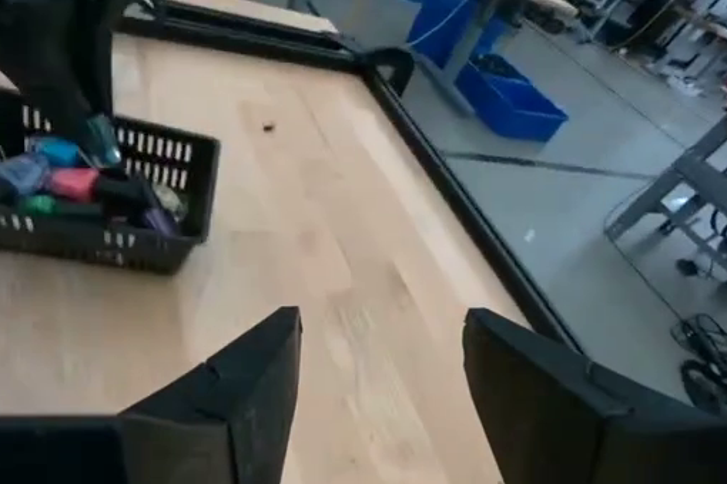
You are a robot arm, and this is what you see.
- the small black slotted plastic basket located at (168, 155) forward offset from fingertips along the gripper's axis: 25.2 centimeters
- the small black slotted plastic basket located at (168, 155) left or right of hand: left
